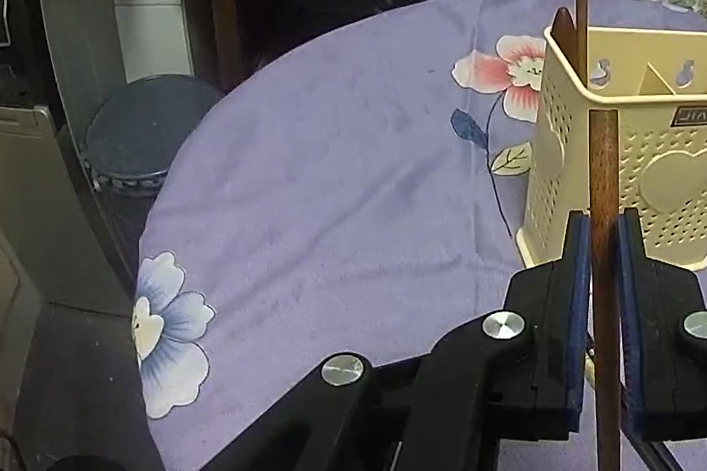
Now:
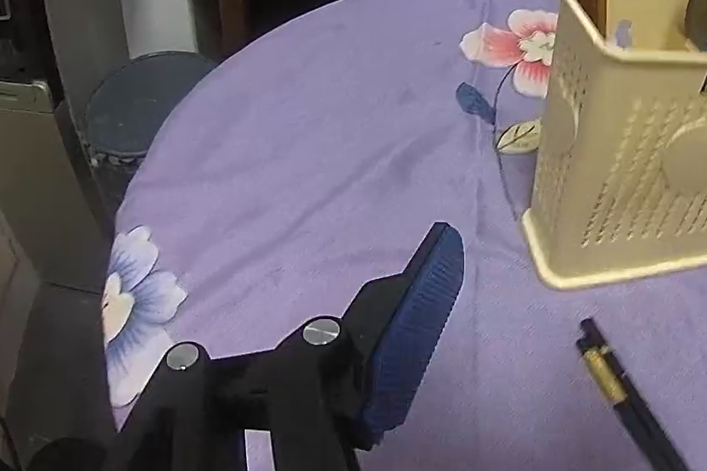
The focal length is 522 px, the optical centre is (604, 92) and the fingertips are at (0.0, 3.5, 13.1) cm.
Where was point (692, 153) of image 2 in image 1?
[667, 176]
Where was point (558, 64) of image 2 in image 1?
[545, 98]
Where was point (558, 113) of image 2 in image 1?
[547, 142]
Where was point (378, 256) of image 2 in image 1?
[391, 273]
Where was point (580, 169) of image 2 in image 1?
[566, 194]
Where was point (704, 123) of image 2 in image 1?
[676, 150]
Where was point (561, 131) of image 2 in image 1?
[549, 159]
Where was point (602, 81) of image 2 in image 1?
[583, 120]
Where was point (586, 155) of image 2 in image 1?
[572, 183]
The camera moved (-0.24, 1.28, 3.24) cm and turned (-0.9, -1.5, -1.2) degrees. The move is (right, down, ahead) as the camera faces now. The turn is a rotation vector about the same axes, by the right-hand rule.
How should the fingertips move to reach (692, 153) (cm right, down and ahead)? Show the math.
In image 1: (667, 176)
Lens distortion: too large to triangulate
Estimated depth: about 24.2 cm
Right of the camera = (x - centre x) * depth / focal length = (692 - 604) * 24.2 / 522 = 4.1 cm
Down from the camera = (y - centre y) * depth / focal length = (153 - 92) * 24.2 / 522 = 2.8 cm
From the fingertips = (right, down, depth) - fingertips = (4.1, 2.8, 24.2) - (0.0, 3.5, 13.1) = (4.1, -0.7, 11.1) cm
Would the fingertips close on that exact spot? no
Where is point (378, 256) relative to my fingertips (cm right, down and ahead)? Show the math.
In image 1: (391, 273)
Lens distortion: too large to triangulate
Estimated depth: about 25.9 cm
Right of the camera: about -12.4 cm
Down from the camera: about 9.1 cm
From the fingertips = (right, down, depth) - fingertips = (-12.4, 9.1, 25.9) - (0.0, 3.5, 13.1) = (-12.4, 5.6, 12.8) cm
Would the fingertips close on that exact spot? no
